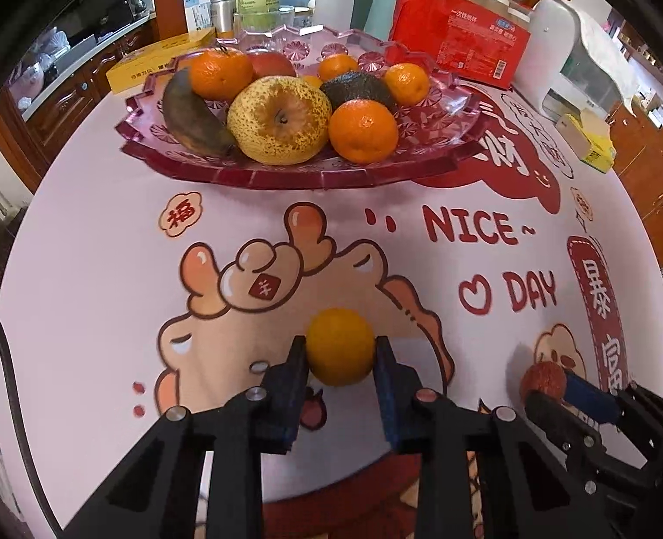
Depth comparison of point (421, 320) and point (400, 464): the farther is point (421, 320).
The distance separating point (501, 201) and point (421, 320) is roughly 14.9 cm.
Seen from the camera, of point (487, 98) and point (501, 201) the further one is point (487, 98).
